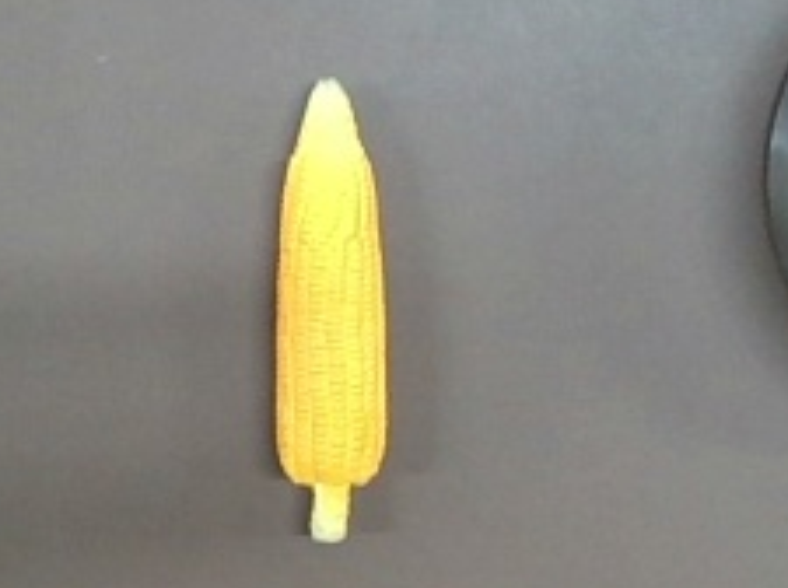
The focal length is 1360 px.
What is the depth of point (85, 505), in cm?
65.0
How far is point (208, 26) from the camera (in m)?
0.609
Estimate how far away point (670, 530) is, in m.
0.647
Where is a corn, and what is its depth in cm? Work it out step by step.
Pixel: (330, 411)
Endpoints: (332, 82), (332, 540)
Apparent size = 540 − 82 = 458 px
Actual size ≈ 20.7 cm
Depth = focal length × actual size / apparent size = 1360 × 20.7 / 458 = 61.5 cm
